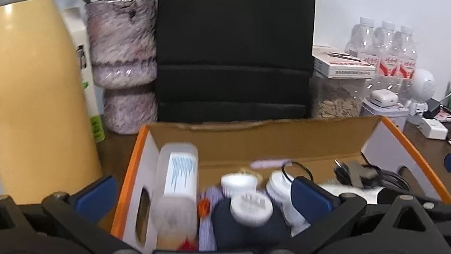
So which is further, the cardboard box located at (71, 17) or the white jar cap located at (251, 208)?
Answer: The farther one is the cardboard box.
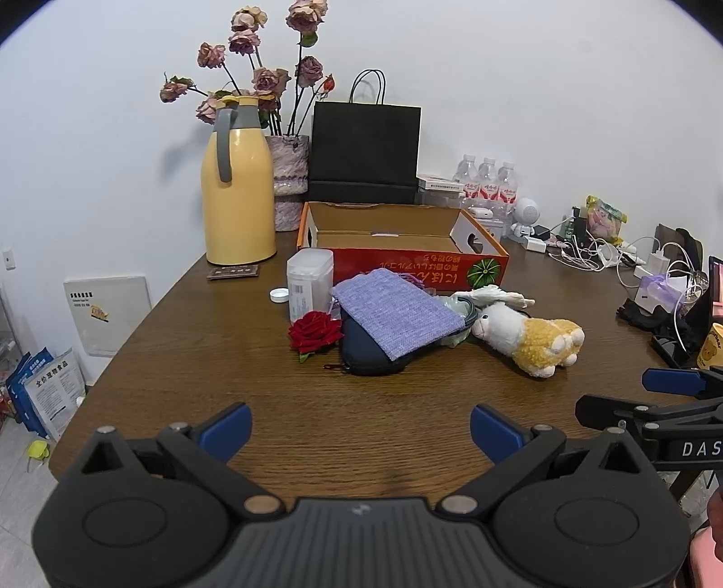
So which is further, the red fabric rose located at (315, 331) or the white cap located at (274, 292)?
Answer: The farther one is the white cap.
